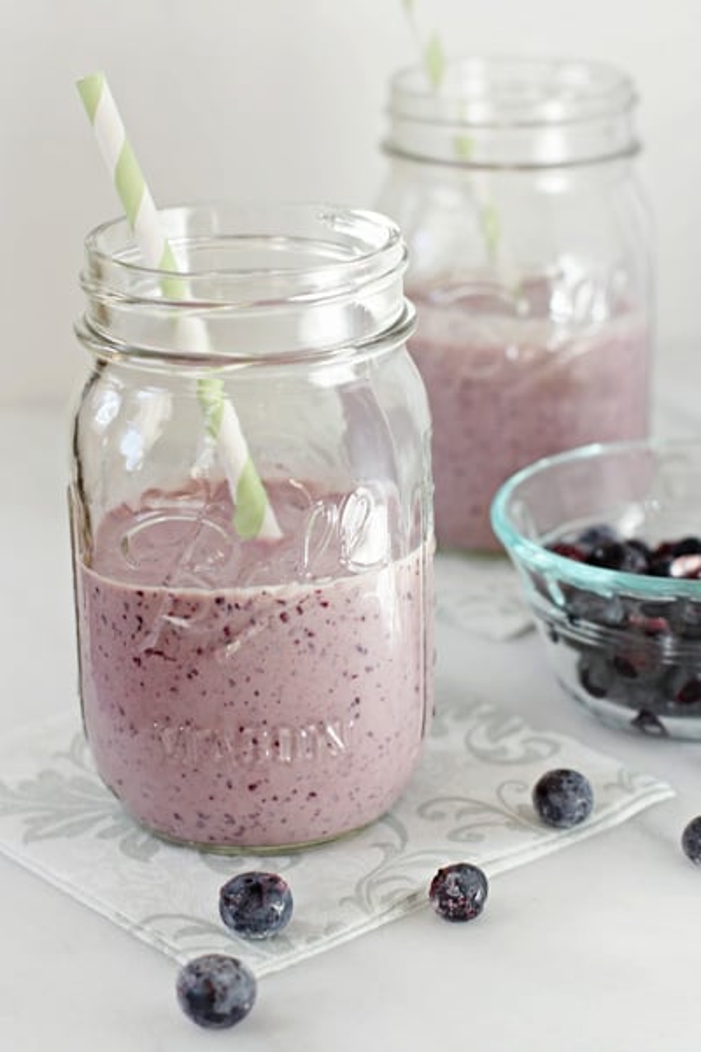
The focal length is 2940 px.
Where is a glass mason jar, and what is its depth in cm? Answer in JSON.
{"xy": [254, 526], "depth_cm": 64.9}
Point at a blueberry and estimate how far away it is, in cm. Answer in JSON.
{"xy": [216, 991], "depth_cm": 59.3}
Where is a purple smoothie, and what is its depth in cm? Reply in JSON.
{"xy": [249, 672], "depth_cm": 63.9}
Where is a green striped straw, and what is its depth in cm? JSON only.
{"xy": [176, 288], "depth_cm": 63.3}
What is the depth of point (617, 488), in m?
0.817
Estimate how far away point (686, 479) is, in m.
0.827
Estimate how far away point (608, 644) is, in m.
0.720
